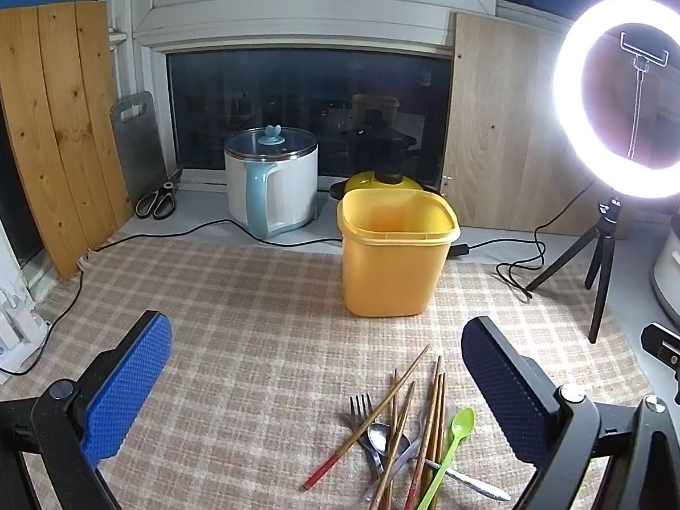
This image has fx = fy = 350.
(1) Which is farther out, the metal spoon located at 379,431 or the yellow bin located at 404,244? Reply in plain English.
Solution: Ranking the metal spoon located at 379,431 and the yellow bin located at 404,244 by depth, the farther comes out as the yellow bin.
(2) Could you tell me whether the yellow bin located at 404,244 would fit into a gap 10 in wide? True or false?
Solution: true
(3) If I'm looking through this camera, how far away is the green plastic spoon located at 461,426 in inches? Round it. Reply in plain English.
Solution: From the viewpoint of this photo, the green plastic spoon located at 461,426 is 12 in away.
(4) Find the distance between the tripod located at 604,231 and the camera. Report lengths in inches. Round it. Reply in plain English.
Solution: Along the camera's viewing axis, the tripod located at 604,231 is 15 in out.
